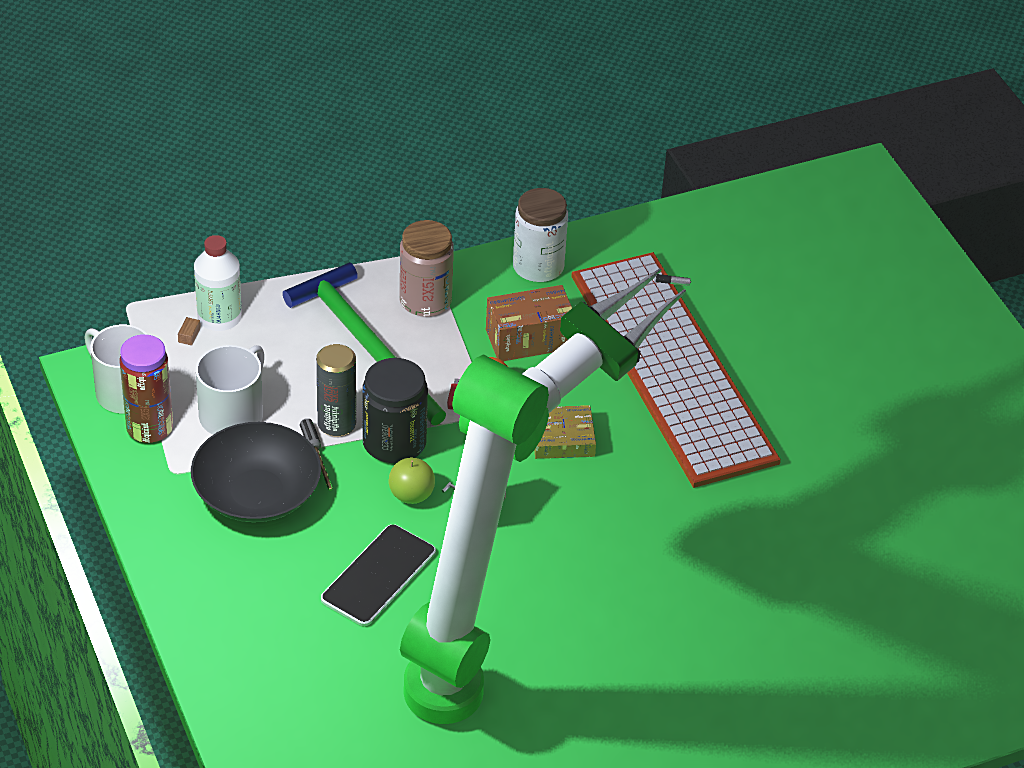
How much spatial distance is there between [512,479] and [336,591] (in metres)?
0.309

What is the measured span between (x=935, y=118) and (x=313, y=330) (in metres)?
1.569

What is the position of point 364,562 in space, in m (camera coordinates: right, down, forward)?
(-0.192, 0.233, 3.349)

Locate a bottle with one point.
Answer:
(217, 286)

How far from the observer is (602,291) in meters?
3.705

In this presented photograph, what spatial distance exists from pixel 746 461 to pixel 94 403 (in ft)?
2.943

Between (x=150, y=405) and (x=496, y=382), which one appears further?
(x=150, y=405)

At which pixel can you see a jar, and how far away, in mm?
(426, 268), 3599 mm

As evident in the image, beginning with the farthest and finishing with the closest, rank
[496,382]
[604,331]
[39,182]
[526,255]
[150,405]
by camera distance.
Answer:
[39,182], [526,255], [150,405], [604,331], [496,382]

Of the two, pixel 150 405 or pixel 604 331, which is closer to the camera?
pixel 604 331

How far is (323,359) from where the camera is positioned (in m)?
3.421

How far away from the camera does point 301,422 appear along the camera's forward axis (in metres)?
3.503

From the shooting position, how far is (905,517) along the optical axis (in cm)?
345.2

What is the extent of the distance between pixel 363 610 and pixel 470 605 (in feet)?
0.834

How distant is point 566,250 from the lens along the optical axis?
3.786m

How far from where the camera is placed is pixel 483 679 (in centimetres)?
319.6

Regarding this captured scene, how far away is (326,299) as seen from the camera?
3.664m

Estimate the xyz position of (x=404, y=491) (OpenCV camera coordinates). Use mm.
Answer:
(-142, 142, 3397)

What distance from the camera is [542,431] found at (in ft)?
10.393
